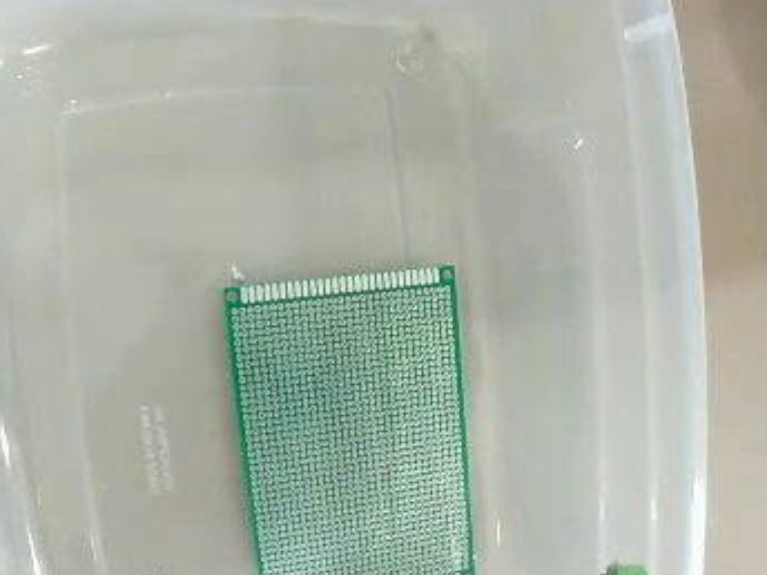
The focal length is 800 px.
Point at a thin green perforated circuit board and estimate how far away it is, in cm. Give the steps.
Position in the image: (348, 442)
Endpoints: (241, 455), (466, 435)
Size in pixels = √((466 - 241)² + (455 - 435)²) = 226 px
Real size ≈ 7.9 cm
Depth = focal length · real size / size in pixels = 800 · 7.9 / 226 = 28.0 cm
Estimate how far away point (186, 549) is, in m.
0.265
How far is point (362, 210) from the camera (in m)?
0.268
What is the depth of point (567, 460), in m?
0.252
